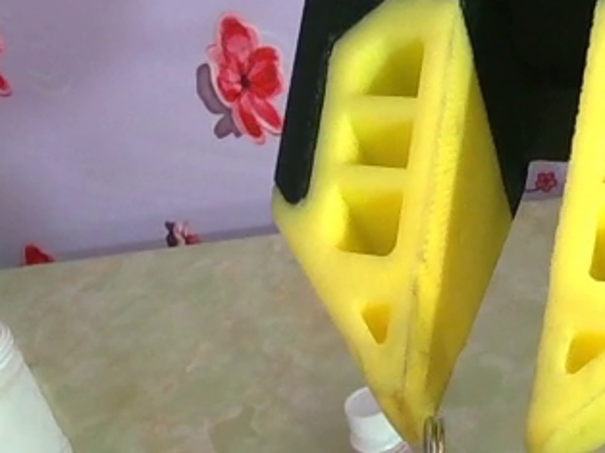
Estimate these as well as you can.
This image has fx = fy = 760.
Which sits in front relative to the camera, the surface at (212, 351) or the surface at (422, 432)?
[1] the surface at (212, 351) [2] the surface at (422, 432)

[2]

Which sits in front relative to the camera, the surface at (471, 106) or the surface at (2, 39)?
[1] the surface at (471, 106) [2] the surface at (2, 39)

[1]

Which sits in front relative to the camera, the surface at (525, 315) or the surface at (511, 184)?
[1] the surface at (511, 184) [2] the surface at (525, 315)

[1]

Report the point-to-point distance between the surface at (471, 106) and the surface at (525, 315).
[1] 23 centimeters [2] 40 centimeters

[2]

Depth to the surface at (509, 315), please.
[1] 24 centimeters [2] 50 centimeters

[2]

